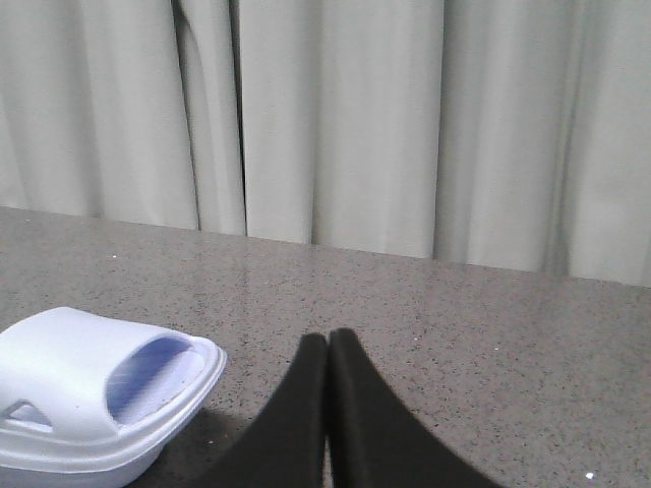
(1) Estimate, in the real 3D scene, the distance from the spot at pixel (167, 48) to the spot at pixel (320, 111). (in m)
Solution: ~0.218 m
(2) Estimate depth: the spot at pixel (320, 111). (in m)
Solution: ~0.658 m
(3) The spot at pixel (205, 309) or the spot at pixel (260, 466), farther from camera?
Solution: the spot at pixel (205, 309)
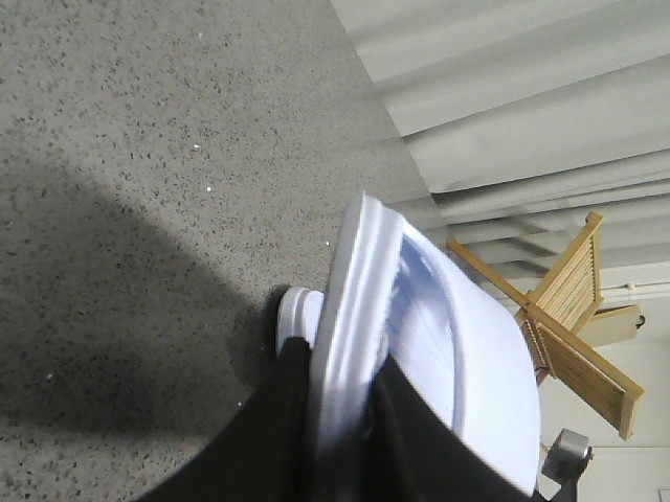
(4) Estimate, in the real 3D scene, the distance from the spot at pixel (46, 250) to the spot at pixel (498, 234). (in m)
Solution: ~1.028 m
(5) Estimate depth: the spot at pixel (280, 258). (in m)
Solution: ~0.399 m
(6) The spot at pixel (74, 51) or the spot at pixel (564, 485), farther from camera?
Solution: the spot at pixel (564, 485)
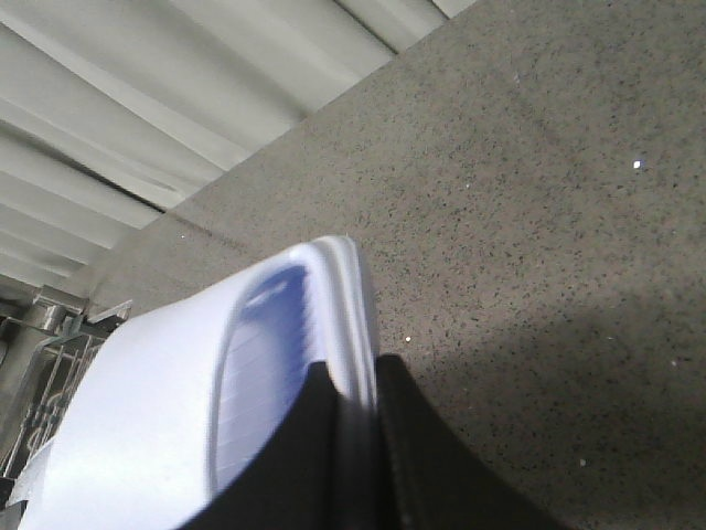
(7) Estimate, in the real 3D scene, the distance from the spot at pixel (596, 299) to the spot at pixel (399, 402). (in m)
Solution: ~0.252 m
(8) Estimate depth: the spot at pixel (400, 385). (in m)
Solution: ~0.098 m
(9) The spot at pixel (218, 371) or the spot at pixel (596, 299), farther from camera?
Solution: the spot at pixel (596, 299)
